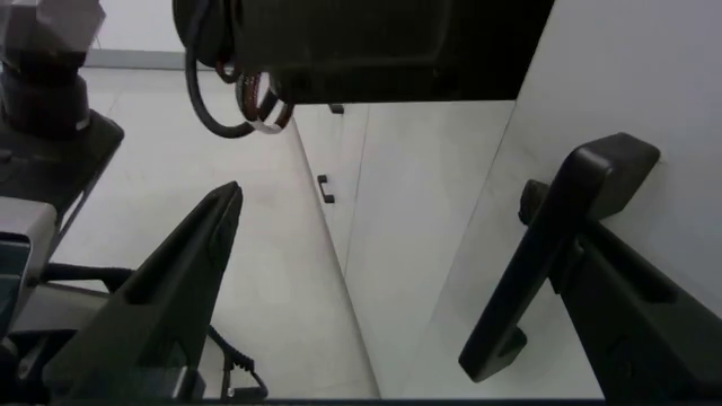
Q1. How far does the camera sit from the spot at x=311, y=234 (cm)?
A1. 101.3

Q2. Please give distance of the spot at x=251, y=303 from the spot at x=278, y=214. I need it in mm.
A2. 305

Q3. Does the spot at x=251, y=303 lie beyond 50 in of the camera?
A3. No

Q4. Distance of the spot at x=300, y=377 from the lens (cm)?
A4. 71.3

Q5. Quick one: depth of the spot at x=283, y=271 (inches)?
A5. 36.0

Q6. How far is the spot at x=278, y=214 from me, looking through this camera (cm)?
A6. 106.5

